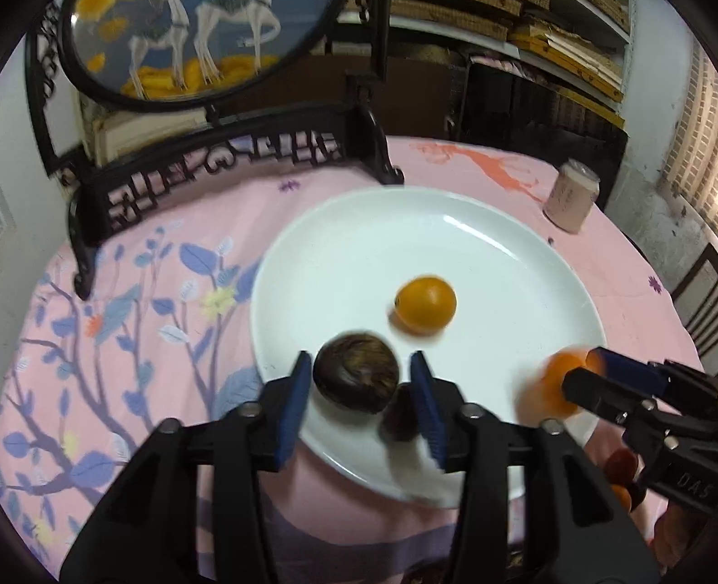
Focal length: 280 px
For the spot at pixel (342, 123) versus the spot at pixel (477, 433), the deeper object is the spot at pixel (342, 123).
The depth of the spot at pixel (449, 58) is 74.8 cm.
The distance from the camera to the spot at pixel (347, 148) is 32.8 cm.
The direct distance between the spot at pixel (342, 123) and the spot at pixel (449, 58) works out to 89.6 cm.
